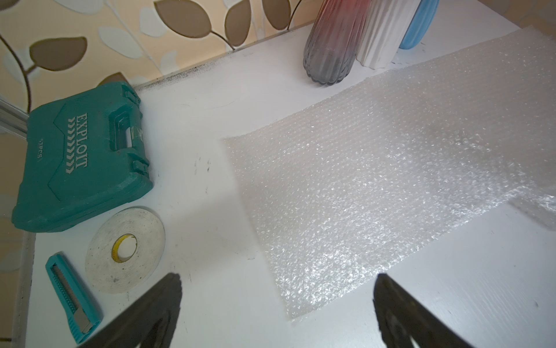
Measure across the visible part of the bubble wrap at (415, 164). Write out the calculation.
Physical size ~ 31.3 cm
Opposite edges: (379, 74), (443, 232)
Size in pixels = sqrt((443 - 379)**2 + (232 - 74)**2) = 170 px
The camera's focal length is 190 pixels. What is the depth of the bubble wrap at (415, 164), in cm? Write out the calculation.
Depth = focal length * physical size / size in pixels = 190 * 31.3 / 170 = 35.0 cm
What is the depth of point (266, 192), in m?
0.340
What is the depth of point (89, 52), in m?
0.403
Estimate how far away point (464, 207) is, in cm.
30.5
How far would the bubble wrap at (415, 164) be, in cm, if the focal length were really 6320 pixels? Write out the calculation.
Depth = focal length * physical size / size in pixels = 6320 * 31.3 / 170 = 1163.6 cm
